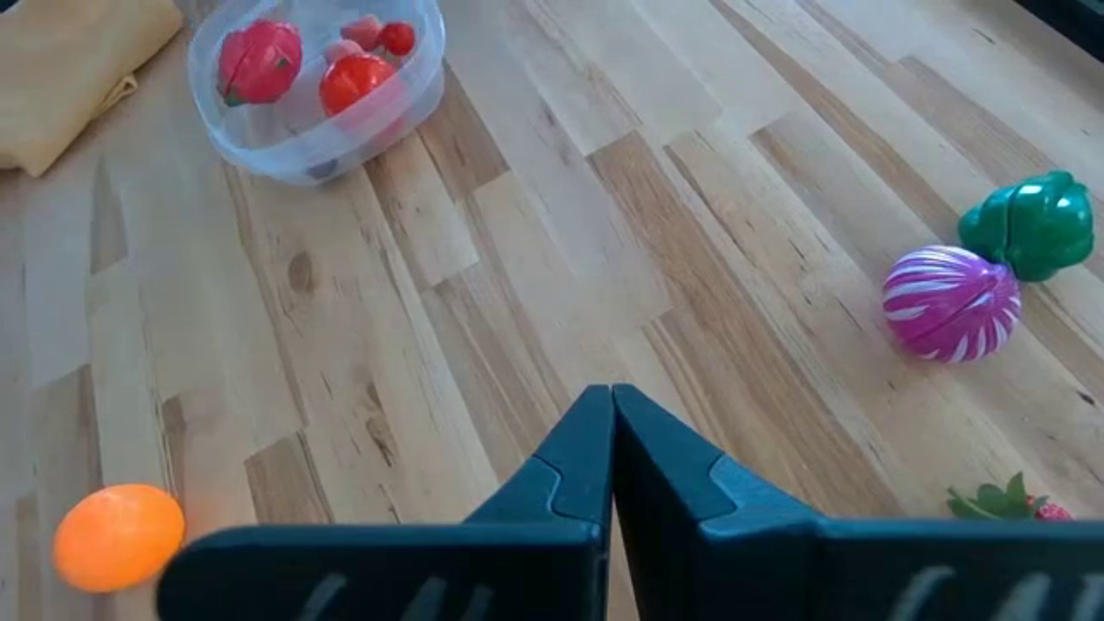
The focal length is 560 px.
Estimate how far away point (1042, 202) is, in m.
0.247
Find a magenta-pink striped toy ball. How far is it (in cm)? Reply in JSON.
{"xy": [949, 294], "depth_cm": 24.5}
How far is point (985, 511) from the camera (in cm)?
24.2
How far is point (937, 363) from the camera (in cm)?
27.2
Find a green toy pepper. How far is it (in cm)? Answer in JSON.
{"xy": [1025, 230], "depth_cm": 25.2}
